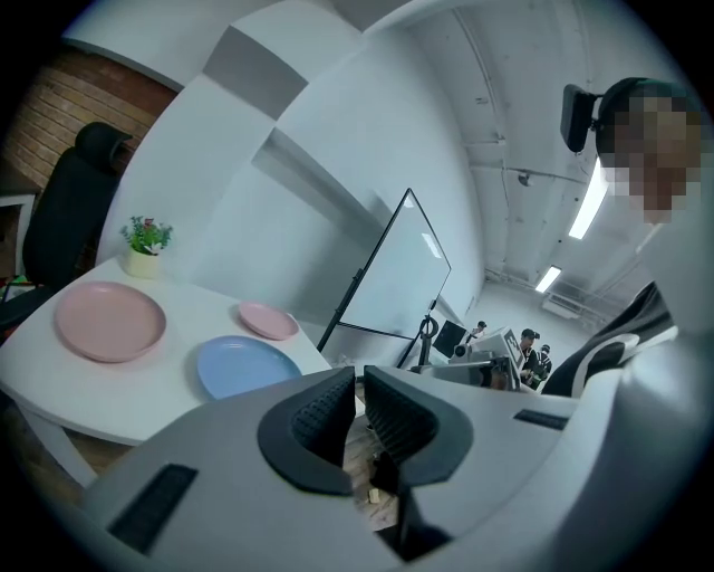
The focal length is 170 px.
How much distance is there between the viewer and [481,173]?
177.2 centimetres

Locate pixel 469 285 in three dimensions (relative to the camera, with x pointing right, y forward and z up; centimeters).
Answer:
(235.8, 330.1, -2.4)

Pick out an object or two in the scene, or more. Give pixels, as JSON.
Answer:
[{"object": "pale pot", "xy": [142, 266]}]

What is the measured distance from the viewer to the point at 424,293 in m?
1.54

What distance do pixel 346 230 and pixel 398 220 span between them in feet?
1.17

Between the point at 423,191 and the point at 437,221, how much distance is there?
423mm

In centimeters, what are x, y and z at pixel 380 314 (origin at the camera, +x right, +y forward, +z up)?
(14.4, 117.1, -21.3)

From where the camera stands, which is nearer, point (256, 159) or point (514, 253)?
point (256, 159)

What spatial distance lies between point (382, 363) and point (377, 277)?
5.138 feet

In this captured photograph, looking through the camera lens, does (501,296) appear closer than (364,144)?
No

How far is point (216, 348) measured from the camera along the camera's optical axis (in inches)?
12.54

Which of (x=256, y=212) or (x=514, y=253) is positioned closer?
(x=256, y=212)

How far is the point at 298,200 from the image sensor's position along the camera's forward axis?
0.84 metres

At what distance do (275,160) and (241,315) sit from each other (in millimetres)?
757

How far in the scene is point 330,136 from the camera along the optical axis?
679 millimetres

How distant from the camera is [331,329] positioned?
901 millimetres

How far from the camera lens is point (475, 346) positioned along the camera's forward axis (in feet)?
0.72

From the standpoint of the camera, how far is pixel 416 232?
1.13 metres
